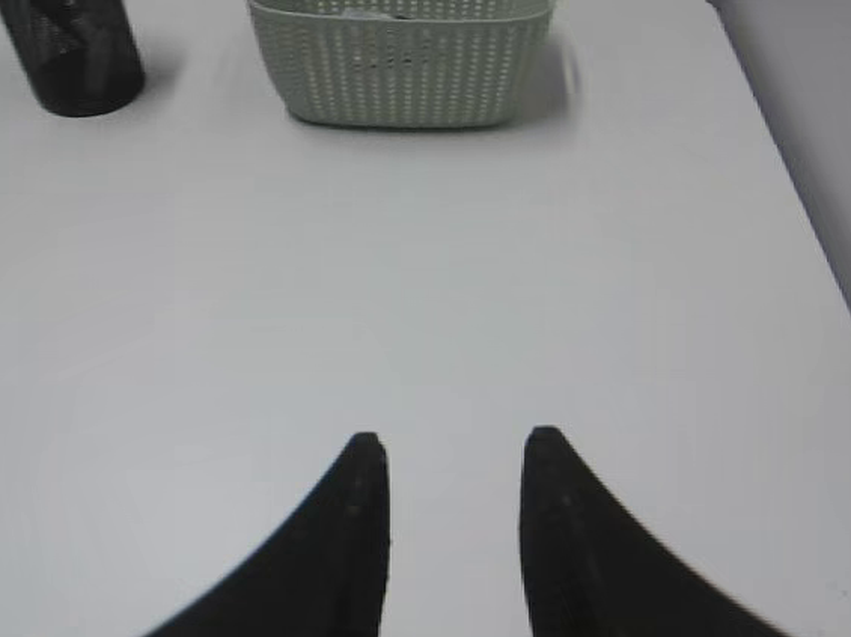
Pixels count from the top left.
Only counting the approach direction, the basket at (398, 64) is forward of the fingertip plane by 384 mm.
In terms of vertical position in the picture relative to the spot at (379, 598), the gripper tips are further up.
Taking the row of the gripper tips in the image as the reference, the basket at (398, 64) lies above it.
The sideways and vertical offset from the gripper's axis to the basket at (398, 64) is 30 mm left and 35 mm up.
